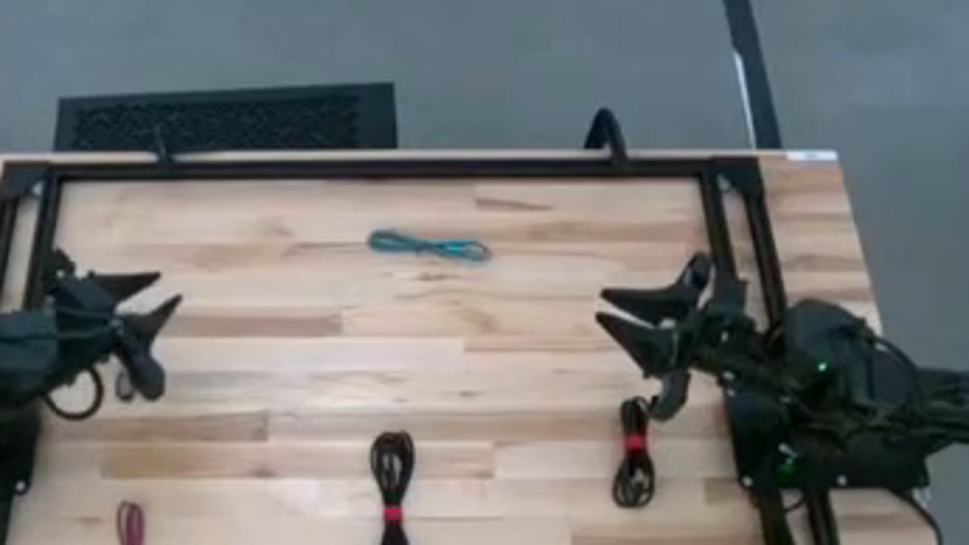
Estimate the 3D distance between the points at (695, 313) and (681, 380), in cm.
9.7
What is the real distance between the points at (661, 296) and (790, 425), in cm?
19.7
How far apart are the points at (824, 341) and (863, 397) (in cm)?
10.6
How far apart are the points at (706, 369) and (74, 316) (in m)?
0.614
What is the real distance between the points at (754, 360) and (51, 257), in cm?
70.4
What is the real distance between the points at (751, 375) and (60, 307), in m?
0.669
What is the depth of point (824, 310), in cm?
78.8
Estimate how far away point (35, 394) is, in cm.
86.5
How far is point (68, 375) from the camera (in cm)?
88.6
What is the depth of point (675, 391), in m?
0.811
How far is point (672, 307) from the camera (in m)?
0.902
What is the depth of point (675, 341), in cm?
87.4
